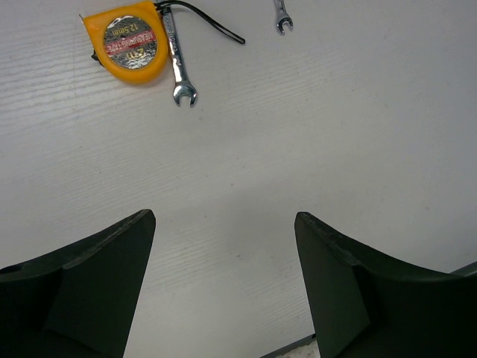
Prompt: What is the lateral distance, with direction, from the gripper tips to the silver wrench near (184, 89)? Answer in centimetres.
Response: 4 centimeters to the left

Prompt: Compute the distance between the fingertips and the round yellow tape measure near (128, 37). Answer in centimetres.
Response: roughly 17 centimeters

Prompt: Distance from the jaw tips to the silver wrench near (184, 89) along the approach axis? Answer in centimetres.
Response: roughly 14 centimeters

